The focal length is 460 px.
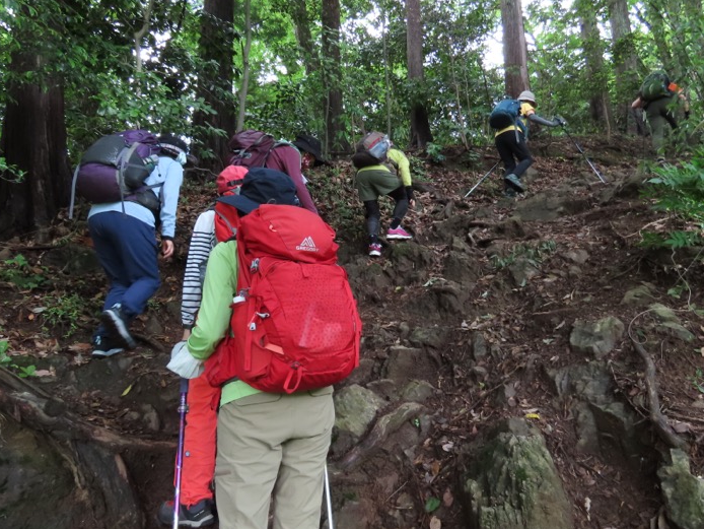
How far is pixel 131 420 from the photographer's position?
379 cm

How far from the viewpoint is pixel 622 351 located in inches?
133

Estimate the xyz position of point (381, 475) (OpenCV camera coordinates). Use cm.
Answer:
(22, 154, 337)

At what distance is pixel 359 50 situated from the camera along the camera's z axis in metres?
11.8

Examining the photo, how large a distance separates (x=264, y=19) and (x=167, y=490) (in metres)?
11.4

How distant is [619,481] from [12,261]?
6.15 meters

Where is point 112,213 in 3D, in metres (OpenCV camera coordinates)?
(-1.96, -0.42, 3.83)

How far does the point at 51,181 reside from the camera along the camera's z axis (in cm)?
638

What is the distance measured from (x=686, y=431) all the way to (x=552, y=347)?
116 centimetres

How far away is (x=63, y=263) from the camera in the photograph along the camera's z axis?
570 centimetres

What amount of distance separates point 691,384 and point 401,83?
9.76 meters

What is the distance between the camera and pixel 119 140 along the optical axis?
3.89 m

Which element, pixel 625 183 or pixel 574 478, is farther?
pixel 625 183

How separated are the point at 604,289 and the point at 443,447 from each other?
7.28 ft

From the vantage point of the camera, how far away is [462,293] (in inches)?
202

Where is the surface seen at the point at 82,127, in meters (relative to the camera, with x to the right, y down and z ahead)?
(-3.99, -2.03, 6.93)

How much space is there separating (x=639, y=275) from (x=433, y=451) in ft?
8.49

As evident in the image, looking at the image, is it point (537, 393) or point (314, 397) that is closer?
point (314, 397)

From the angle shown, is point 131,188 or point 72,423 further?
point 131,188

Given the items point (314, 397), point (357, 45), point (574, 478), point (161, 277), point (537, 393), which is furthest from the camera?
point (357, 45)

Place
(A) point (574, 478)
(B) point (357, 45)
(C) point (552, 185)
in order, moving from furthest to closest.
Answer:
(B) point (357, 45), (C) point (552, 185), (A) point (574, 478)

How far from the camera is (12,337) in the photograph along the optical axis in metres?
4.36

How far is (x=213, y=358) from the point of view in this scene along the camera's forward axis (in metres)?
2.43
